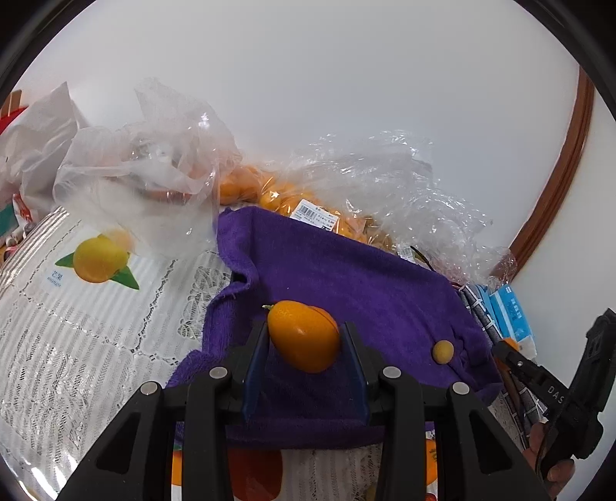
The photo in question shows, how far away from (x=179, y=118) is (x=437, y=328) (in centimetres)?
37.0

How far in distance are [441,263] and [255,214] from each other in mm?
342

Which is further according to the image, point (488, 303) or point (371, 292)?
point (488, 303)

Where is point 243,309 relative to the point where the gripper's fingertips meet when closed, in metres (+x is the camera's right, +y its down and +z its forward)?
(-0.040, -0.007, 0.023)

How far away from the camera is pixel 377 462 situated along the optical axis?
0.411 feet

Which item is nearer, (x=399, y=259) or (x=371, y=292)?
(x=371, y=292)

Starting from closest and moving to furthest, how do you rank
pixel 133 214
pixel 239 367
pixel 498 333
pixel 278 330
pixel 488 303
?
pixel 239 367
pixel 278 330
pixel 133 214
pixel 498 333
pixel 488 303

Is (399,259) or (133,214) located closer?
(133,214)

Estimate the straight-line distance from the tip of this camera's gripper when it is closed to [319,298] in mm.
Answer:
100

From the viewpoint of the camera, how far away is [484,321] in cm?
28.5

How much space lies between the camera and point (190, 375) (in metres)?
0.091

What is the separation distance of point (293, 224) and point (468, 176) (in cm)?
42.0

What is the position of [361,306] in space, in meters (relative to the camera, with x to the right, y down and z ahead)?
(0.061, 0.042, 0.247)

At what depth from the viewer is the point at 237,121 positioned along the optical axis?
31.4 centimetres

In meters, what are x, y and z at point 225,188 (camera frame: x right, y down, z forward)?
(-0.100, -0.100, 0.276)

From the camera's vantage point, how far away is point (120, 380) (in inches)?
3.89

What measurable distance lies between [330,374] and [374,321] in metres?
0.093

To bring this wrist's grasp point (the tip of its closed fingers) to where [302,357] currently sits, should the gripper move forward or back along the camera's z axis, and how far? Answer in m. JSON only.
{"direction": "back", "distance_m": 0.018}

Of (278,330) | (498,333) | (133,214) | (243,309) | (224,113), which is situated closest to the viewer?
(278,330)

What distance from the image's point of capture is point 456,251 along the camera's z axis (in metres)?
0.434

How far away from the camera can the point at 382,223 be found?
36.6 centimetres

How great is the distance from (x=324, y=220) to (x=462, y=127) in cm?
35.6

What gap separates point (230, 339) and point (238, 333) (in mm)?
14

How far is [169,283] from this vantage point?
0.560ft

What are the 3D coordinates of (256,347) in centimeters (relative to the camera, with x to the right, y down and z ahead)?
(-2.1, 3.4, 9.7)

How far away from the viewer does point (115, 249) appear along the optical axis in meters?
0.159

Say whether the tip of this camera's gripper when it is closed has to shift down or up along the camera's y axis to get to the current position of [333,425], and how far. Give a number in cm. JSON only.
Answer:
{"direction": "down", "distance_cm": 5.2}
